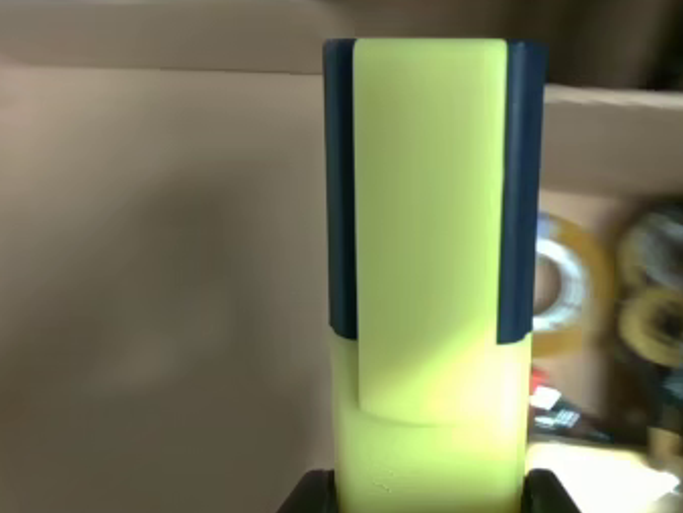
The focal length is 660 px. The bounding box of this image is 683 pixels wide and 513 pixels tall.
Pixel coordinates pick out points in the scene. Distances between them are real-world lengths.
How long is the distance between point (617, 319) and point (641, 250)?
0.089 feet

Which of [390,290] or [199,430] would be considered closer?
[390,290]

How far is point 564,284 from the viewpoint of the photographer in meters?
0.24

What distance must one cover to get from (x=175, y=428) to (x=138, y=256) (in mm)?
54

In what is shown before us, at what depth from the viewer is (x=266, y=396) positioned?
0.630 ft

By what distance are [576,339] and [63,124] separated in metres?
0.19

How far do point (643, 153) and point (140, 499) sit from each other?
184 millimetres

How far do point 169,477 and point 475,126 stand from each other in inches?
6.48

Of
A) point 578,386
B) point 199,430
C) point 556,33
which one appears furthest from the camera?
point 556,33

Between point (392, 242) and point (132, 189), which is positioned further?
point (132, 189)

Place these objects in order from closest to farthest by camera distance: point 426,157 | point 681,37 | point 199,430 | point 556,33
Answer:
point 426,157 < point 681,37 < point 199,430 < point 556,33

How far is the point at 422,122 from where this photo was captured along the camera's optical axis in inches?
2.65

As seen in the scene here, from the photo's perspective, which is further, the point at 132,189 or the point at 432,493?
the point at 132,189

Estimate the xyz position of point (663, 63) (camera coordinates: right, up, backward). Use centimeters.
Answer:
(8.2, 4.9, -15.9)

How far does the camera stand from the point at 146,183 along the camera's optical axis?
21.5 cm

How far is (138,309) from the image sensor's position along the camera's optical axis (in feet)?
0.69

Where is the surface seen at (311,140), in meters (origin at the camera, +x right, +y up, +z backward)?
(-0.008, 0.035, -0.202)

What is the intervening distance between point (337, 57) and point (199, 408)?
0.490 feet

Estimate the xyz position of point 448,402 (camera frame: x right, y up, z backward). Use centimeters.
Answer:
(1.2, -1.7, -7.3)

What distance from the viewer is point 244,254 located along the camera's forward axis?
20.1 cm

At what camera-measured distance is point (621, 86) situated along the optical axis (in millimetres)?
262

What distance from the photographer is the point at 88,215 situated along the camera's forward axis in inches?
8.64

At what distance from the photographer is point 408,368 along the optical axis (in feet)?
0.24
